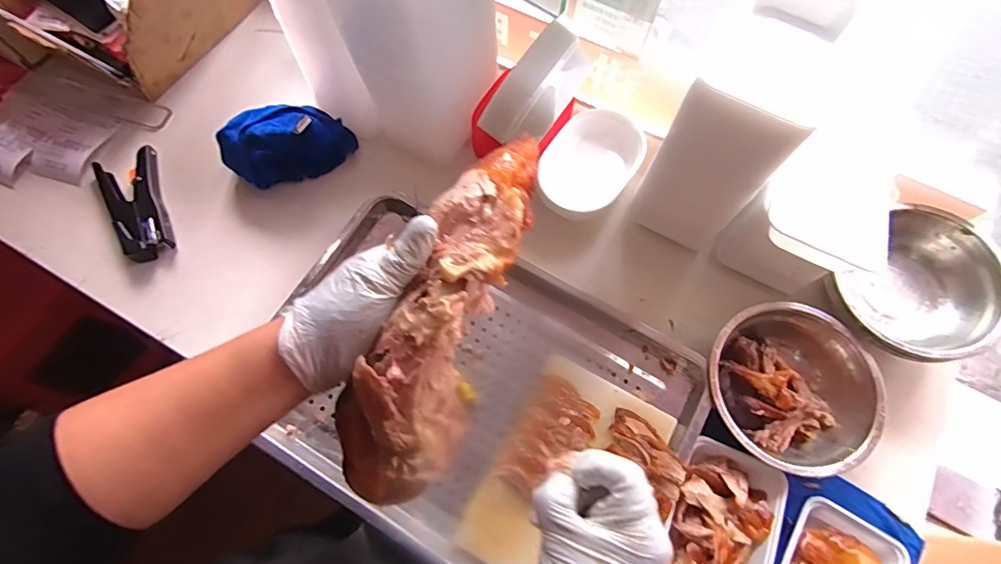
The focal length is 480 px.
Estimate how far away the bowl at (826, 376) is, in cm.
57.7
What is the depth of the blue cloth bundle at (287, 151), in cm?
68.0
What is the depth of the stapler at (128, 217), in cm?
67.5
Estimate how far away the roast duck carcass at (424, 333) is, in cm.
31.8
